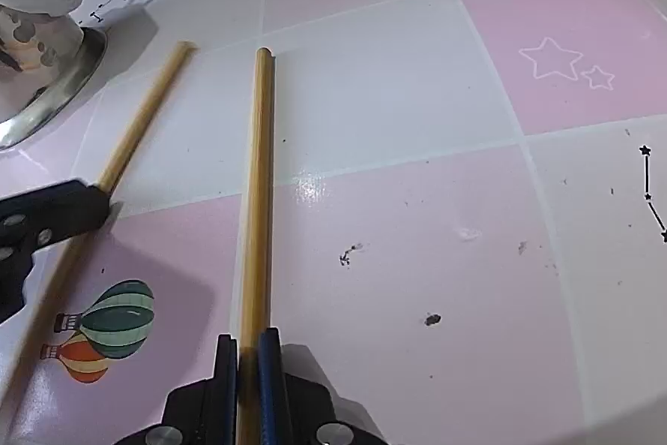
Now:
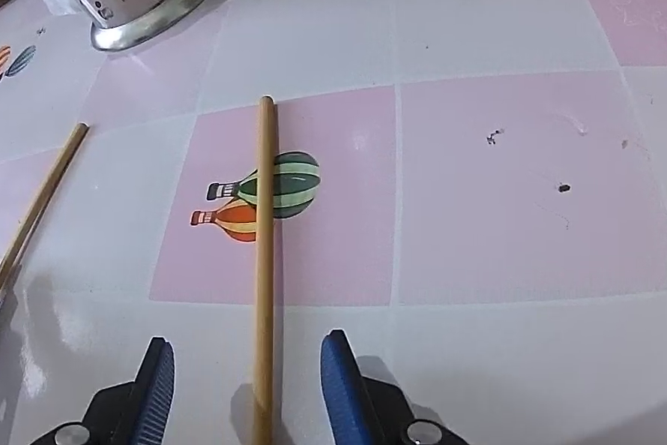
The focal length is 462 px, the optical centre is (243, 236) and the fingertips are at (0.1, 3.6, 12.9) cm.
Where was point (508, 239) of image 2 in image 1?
[359, 390]
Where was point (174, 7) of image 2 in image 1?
[56, 96]
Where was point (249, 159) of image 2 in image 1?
[96, 286]
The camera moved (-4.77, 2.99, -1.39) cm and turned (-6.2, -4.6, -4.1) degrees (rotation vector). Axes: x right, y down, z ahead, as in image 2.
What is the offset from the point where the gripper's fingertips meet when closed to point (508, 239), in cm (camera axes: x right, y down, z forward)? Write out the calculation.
In image 1: (359, 390)
Lens distortion: too large to triangulate
Depth by eye ~ 13.0 cm
Right of the camera ~ 8.5 cm
Down from the camera ~ 0.1 cm
Offset = (right, down, depth) - fingertips = (8.5, 0.1, 13.0) - (0.1, 3.6, 12.9) = (8.4, -3.5, 0.1) cm
Would closing now pinch that exact spot? no
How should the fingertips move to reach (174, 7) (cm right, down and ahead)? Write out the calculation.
In image 1: (56, 96)
Lens distortion: too large to triangulate
Depth by eye ~ 28.0 cm
Right of the camera ~ -4.6 cm
Down from the camera ~ -15.3 cm
Offset = (right, down, depth) - fingertips = (-4.6, -15.3, 28.0) - (0.1, 3.6, 12.9) = (-4.7, -18.9, 15.1) cm
Would closing now pinch that exact spot? no
